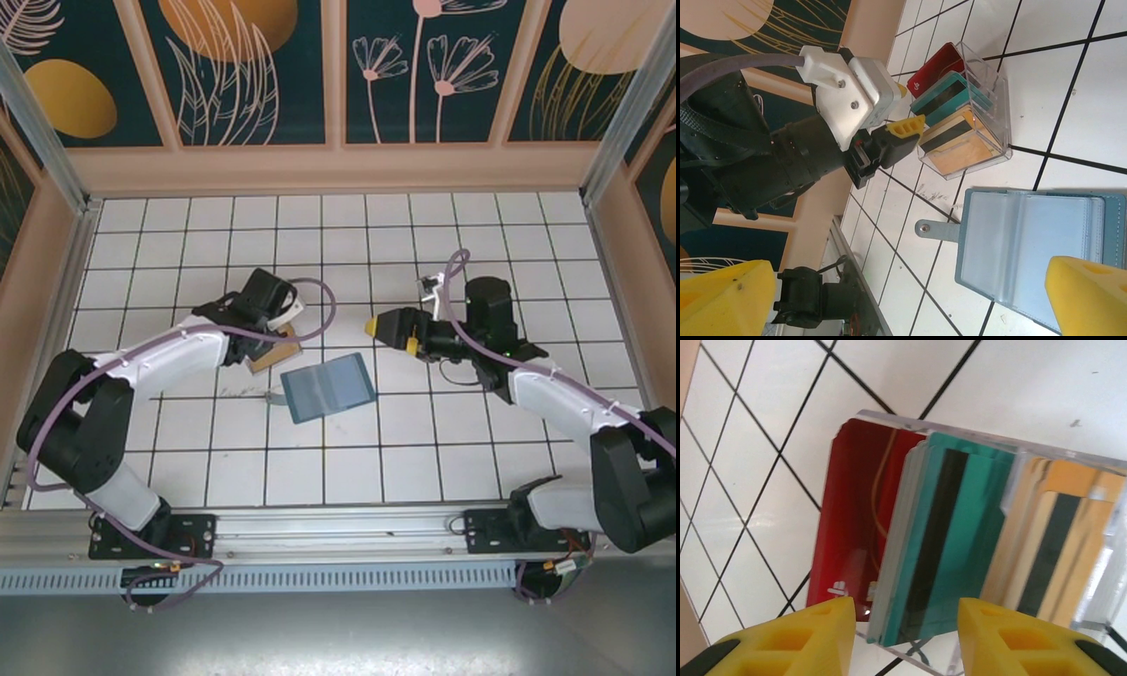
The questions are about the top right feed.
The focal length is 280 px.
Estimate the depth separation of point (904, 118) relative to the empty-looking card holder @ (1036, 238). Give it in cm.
Just about 29.4 centimetres.
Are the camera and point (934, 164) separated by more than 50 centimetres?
No
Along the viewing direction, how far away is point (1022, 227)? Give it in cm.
It's roughly 23.7 centimetres from the lens.
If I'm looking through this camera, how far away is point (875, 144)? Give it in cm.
The camera is 25.6 centimetres from point (875, 144).
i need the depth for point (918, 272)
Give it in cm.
It's about 37.3 centimetres away.
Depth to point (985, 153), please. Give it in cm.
Roughly 28.7 centimetres.
